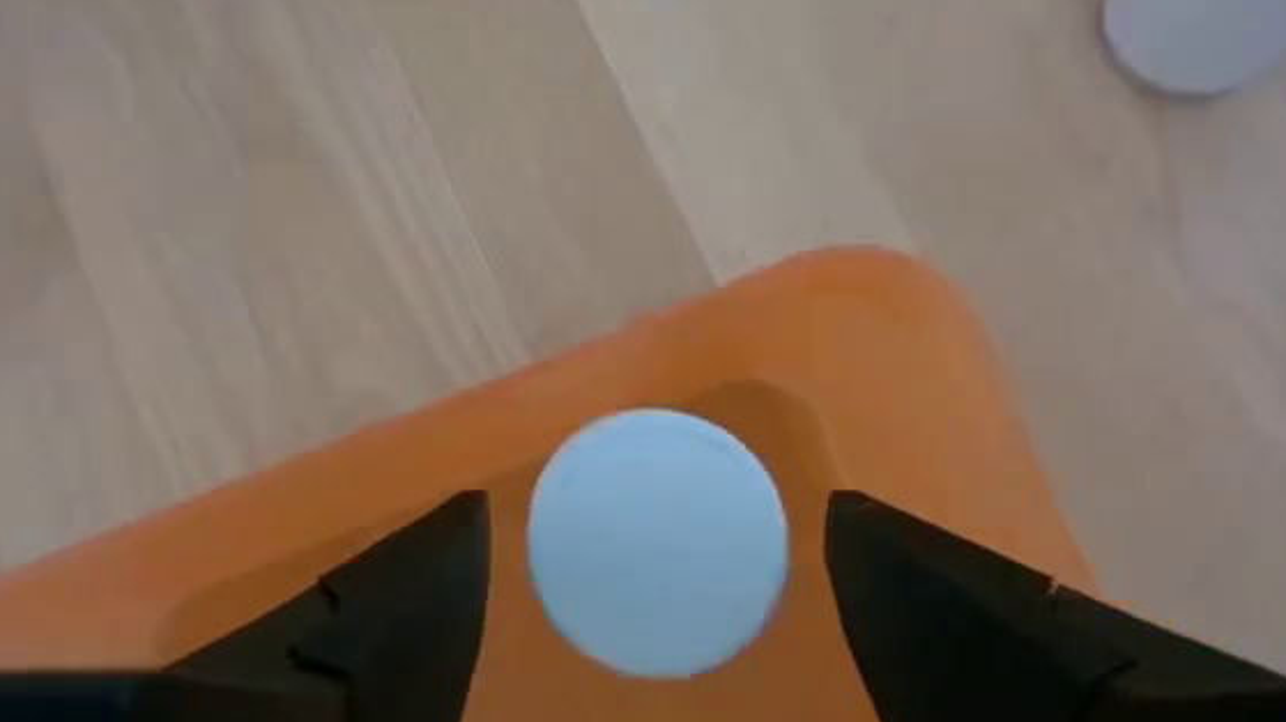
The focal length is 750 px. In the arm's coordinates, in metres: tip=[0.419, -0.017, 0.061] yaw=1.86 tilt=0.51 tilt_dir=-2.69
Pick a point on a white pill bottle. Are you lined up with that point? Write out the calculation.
White pill bottle: at (661, 541)
Where the gripper would land: (654, 519)
Error right in the image ≈ 0.001 m
Error up in the image ≈ -0.003 m
Image right, in the arm's axes = (cos(yaw), sin(yaw)) = (cos(1.86), sin(1.86)) = (-0.285, 0.958)
Image up, in the arm's axes = (-sin(yaw), cos(yaw)) = (-0.958, -0.285)
Move = error right × image right + error up × image up = 0.001 × (-0.285, 0.958) + (-0.003) × (-0.958, -0.285) = (0.003, 0.002) m
Goal = tip + move = (0.419, -0.017) + (0.003, 0.002) = (0.422, -0.015) m
Distance to move = √(0.003² + 0.002²) = 0.004 m
Lined up (within 0.02 m)? 0.004 < 0.02, so yes
